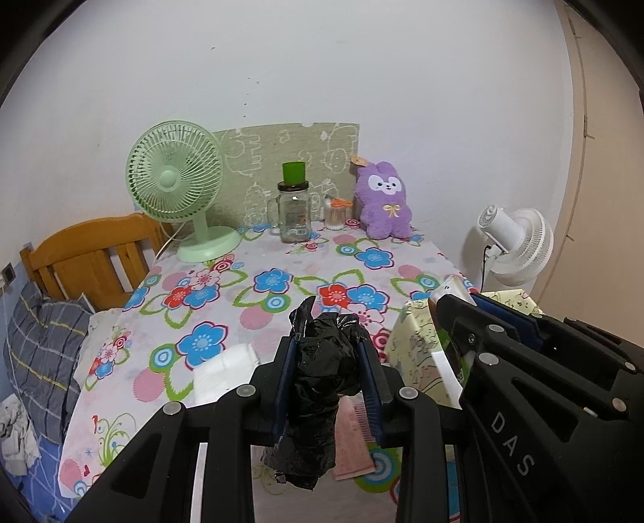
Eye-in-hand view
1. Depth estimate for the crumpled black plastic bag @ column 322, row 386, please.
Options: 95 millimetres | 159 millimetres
95 millimetres
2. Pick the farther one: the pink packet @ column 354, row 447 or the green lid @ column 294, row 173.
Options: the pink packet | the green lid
the green lid
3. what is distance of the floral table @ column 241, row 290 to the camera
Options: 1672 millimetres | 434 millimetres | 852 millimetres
434 millimetres
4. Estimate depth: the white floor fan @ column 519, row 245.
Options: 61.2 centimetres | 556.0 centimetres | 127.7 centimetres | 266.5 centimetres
61.2 centimetres
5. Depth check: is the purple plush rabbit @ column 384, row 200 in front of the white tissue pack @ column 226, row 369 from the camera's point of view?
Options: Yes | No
No
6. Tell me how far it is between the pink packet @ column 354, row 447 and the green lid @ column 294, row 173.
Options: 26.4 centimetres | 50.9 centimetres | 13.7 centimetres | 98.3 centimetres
50.9 centimetres
